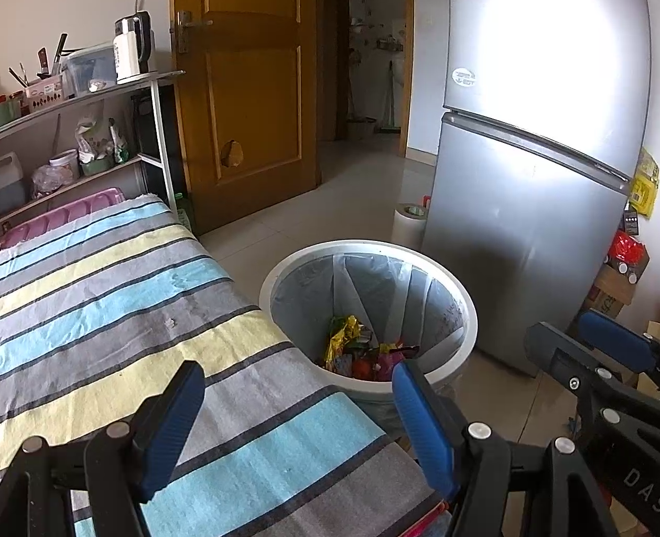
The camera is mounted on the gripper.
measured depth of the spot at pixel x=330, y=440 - 17.5 cm
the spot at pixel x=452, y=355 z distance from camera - 32.2 cm
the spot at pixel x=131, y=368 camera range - 20.1 cm
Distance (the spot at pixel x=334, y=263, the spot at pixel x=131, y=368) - 29.5 cm
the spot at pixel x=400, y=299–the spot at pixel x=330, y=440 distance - 30.0 cm
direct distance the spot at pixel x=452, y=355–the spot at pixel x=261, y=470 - 23.9 cm
